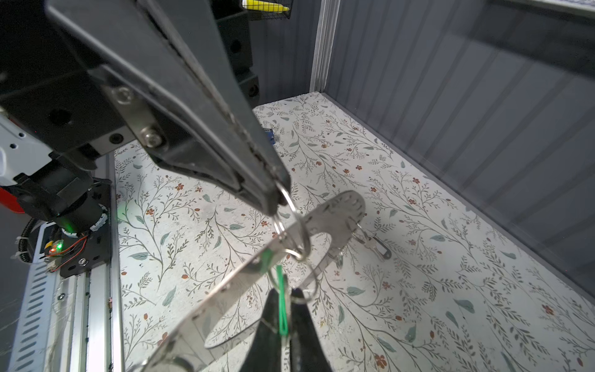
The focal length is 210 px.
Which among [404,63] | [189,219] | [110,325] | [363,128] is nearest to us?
[110,325]

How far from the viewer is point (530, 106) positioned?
0.388m

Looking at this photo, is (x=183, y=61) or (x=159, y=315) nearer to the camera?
(x=183, y=61)

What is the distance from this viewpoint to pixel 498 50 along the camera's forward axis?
40.1 cm

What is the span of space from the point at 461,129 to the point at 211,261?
0.617 meters

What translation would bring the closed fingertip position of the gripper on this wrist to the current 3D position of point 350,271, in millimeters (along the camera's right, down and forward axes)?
(118, 105, 289)

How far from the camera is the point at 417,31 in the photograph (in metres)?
0.510

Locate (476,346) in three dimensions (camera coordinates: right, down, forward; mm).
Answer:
(291, 237, 320)

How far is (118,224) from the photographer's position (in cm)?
42.1

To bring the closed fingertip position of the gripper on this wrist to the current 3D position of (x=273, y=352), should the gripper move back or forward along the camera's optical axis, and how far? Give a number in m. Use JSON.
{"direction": "back", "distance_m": 0.035}

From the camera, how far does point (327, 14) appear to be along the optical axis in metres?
0.698

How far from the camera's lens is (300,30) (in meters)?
0.710

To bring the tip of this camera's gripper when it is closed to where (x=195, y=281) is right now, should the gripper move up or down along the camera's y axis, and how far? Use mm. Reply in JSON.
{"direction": "down", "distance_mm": 112}

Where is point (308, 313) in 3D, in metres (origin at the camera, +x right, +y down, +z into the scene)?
(0.008, 0.046, 0.077)

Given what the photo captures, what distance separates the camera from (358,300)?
1.156ft

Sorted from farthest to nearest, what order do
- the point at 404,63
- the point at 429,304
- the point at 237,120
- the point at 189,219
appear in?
1. the point at 404,63
2. the point at 189,219
3. the point at 429,304
4. the point at 237,120

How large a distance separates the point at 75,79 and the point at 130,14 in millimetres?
34

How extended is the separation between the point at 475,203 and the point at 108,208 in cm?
84.2

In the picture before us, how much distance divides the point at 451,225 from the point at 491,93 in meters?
0.269

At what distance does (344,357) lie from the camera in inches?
11.93

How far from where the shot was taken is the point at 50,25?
2.46 inches

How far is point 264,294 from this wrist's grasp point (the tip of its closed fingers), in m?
0.290

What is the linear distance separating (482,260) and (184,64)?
0.570 meters

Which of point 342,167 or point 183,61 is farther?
point 342,167

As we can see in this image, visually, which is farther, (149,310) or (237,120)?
(149,310)

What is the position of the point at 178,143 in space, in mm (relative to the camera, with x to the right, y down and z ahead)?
(-50, -16, 97)

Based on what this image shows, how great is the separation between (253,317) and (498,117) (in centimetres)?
59.7
